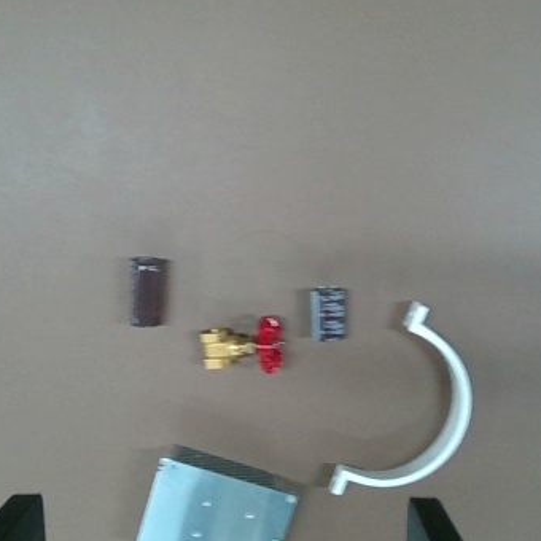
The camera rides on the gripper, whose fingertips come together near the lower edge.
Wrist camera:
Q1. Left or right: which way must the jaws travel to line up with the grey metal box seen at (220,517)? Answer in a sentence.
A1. The answer is left.

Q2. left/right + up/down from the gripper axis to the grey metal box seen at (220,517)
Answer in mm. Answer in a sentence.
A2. Move the gripper 31 mm to the left and 178 mm down.

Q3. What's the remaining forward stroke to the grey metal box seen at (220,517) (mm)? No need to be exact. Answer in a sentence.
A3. That'd be 395 mm.

